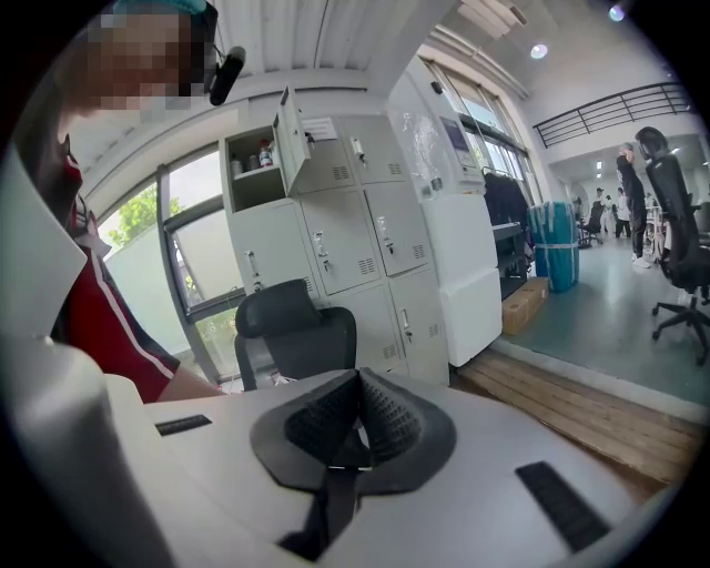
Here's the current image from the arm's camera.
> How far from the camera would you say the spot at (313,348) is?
It's about 0.559 m away.
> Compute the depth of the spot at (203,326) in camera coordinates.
The depth is 1.193 m.
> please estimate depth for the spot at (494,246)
Maybe 0.935 m.
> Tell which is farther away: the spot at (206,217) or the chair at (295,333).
The spot at (206,217) is further.
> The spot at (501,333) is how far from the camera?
That's 1.063 m.
